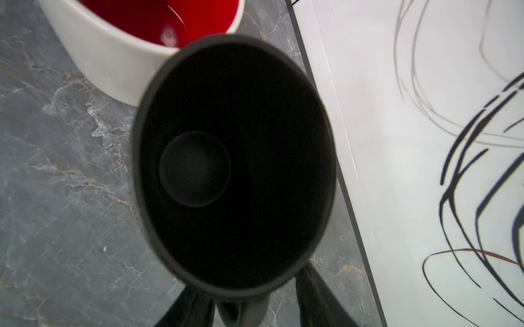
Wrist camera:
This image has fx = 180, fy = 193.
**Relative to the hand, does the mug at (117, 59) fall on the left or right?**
left

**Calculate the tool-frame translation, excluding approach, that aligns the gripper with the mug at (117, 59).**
5.5 centimetres left, 8.9 centimetres up

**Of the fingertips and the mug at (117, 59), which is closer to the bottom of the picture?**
the fingertips

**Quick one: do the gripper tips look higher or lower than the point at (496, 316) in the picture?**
higher

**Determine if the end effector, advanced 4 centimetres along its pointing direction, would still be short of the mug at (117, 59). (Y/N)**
N

